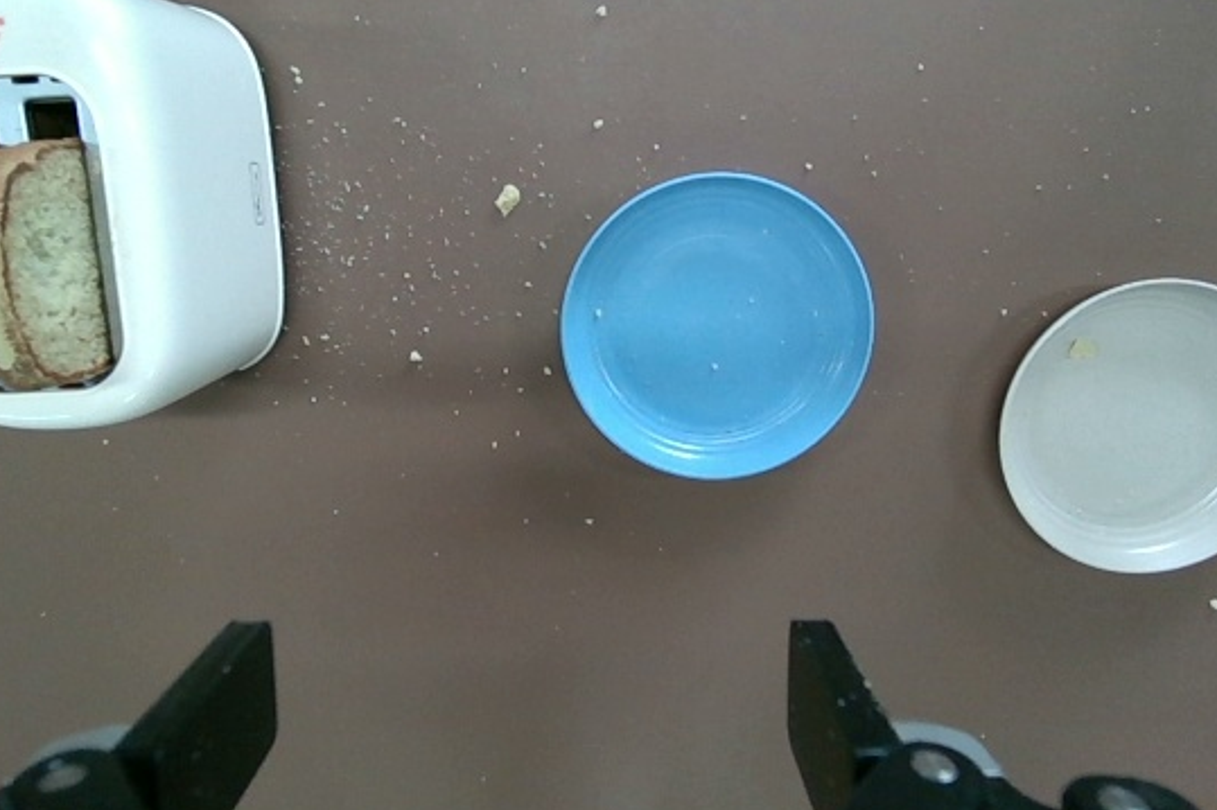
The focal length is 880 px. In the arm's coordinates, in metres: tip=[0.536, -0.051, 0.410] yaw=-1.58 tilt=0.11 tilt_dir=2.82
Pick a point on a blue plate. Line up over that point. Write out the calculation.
Blue plate: at (721, 301)
Where the gripper would land: (595, 285)
Error right in the picture ≈ 0.082 m
Error up in the picture ≈ -0.012 m
Picture right, in the arm's axes = (cos(yaw), sin(yaw)) = (cos(-1.58), sin(-1.58)) = (-0.009, -1.000)
Picture up, in the arm's axes = (-sin(yaw), cos(yaw)) = (1.000, -0.009)
Move = error right × picture right + error up × picture up = 0.082 × (-0.009, -1.000) + (-0.012) × (1.000, -0.009) = (-0.013, -0.082) m
Goal = tip + move = (0.536, -0.051) + (-0.013, -0.082) = (0.523, -0.133) m
Distance to move = √((-0.013)² + (-0.082)²) = 0.083 m
Lined up before moving (within 0.02 m)? 0.083 ≥ 0.02, so no
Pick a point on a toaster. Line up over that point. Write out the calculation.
Toaster: at (7, 53)
Where the gripper would land: (595, 285)
Error right in the picture ≈ -0.263 m
Error up in the picture ≈ 0.138 m
Picture right, in the arm's axes = (cos(yaw), sin(yaw)) = (cos(-1.58), sin(-1.58)) = (-0.009, -1.000)
Picture up, in the arm's axes = (-sin(yaw), cos(yaw)) = (1.000, -0.009)
Move = error right × picture right + error up × picture up = -0.263 × (-0.009, -1.000) + 0.138 × (1.000, -0.009) = (0.140, 0.262) m
Goal = tip + move = (0.536, -0.051) + (0.140, 0.262) = (0.676, 0.211) m
Distance to move = √(0.140² + 0.262²) = 0.297 m
Lined up before moving (within 0.02 m)? 0.297 ≥ 0.02, so no
